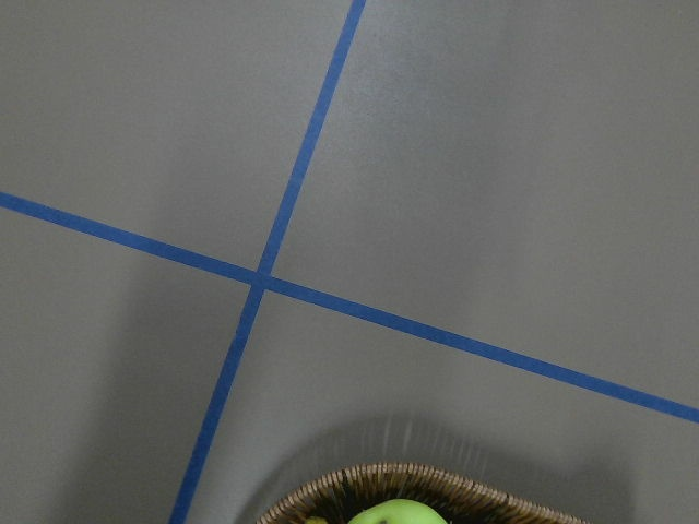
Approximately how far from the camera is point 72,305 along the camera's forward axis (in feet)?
1.141

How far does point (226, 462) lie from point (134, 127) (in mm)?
248

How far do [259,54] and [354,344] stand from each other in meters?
0.232

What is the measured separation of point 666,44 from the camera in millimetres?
421

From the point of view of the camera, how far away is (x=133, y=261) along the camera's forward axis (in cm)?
35.6

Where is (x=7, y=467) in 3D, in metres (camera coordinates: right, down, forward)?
(-0.226, 0.137, 0.330)

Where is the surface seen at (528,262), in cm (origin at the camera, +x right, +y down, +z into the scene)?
(13.5, 0.2, 38.2)

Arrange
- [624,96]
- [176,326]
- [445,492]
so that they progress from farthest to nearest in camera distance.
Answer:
[624,96] → [176,326] → [445,492]

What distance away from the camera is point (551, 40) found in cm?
41.1

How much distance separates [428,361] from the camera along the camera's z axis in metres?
0.365

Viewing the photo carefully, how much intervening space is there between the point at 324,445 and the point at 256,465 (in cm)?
4.8

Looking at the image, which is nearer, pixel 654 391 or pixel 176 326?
pixel 176 326

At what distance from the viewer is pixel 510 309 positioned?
37.6cm

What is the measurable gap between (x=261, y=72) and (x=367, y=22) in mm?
94

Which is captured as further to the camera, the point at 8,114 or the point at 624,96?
the point at 624,96

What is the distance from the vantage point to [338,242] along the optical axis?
0.371 meters

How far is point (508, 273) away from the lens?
1.246ft

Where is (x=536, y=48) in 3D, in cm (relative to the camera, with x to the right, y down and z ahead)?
(15.2, -17.2, 40.9)

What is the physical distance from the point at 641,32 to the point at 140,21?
1.331ft

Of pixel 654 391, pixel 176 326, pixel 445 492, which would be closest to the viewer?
pixel 445 492

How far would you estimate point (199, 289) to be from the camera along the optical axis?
35.7 centimetres

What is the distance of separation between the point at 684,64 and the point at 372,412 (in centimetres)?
38.4

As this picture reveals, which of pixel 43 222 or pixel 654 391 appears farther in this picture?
pixel 654 391
